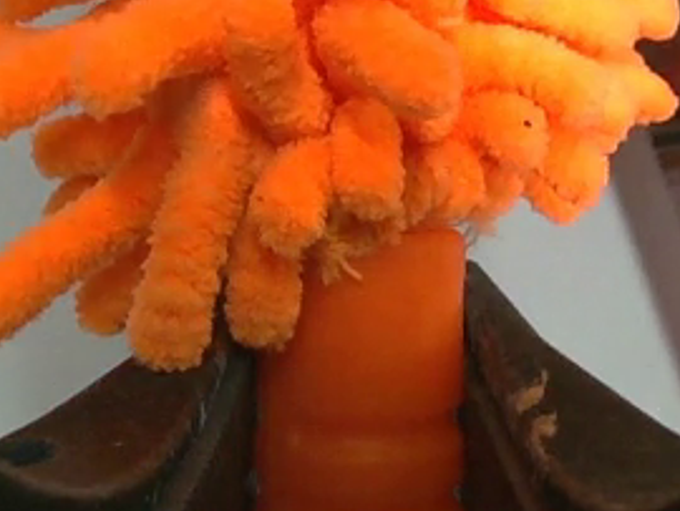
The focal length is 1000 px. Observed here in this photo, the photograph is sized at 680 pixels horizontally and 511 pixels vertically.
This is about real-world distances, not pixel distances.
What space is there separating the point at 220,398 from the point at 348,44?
0.114 ft

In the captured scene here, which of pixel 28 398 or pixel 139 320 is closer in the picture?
pixel 139 320

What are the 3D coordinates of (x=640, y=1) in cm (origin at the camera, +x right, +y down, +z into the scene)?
(3.7, -3.1, 11.8)

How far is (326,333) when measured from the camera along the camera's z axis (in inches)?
4.25

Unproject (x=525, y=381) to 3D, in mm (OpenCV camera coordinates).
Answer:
(18, 12, 95)

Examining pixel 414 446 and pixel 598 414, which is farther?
pixel 414 446

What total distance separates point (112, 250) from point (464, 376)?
0.039 metres

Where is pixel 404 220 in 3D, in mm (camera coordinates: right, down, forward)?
(7, -4, 105)

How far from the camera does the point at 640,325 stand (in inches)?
16.58

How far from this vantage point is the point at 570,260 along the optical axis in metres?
0.403

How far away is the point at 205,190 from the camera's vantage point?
9.9cm

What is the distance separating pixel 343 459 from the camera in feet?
0.355

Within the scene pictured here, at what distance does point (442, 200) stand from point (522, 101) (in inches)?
0.54

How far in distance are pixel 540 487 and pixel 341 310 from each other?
4.3cm

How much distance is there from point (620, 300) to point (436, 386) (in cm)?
32.5

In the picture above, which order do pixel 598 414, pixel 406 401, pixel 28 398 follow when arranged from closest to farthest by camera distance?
pixel 598 414, pixel 406 401, pixel 28 398

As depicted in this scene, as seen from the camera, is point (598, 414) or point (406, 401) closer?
point (598, 414)

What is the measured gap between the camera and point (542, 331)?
1.251ft

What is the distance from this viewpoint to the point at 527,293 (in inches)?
15.01

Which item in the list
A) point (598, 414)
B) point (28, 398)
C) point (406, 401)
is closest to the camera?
point (598, 414)

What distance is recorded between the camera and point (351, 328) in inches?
4.24

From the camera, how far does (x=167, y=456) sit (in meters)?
0.075
